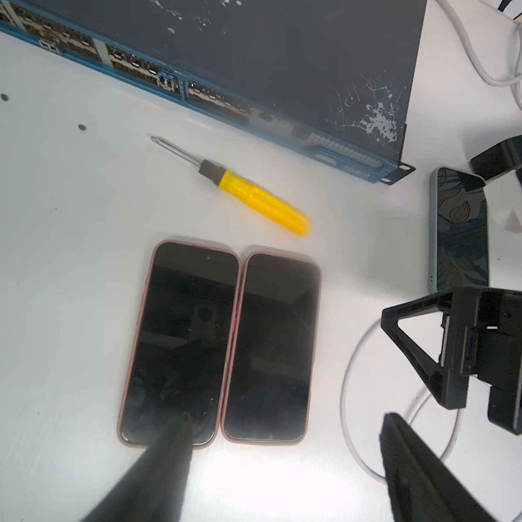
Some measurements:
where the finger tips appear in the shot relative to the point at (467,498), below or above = Above.
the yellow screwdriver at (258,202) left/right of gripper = Left.
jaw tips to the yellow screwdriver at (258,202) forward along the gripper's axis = 0.20 m.
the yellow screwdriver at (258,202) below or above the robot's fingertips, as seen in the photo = Above.
